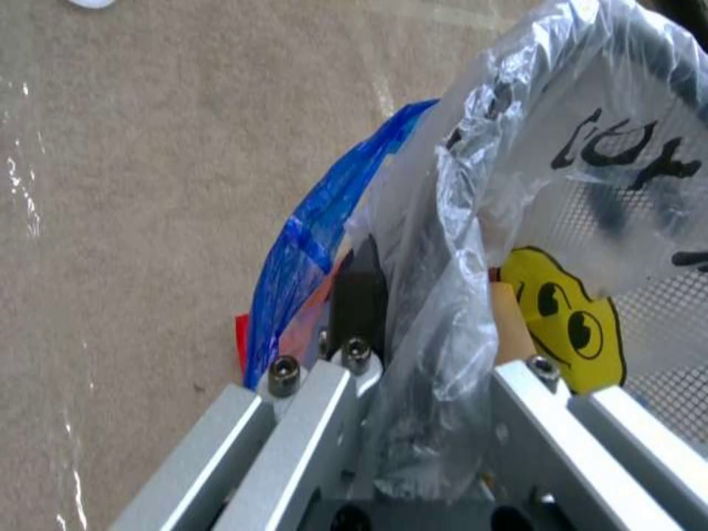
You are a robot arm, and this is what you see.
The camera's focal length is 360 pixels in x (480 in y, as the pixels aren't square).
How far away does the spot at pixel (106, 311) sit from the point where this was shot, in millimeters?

~379 millimeters.

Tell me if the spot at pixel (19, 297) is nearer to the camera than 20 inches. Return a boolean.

True

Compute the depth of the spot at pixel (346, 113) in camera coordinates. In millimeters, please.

~622 millimeters.

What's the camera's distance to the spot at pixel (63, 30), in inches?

~17.0 inches.

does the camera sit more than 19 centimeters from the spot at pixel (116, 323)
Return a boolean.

True

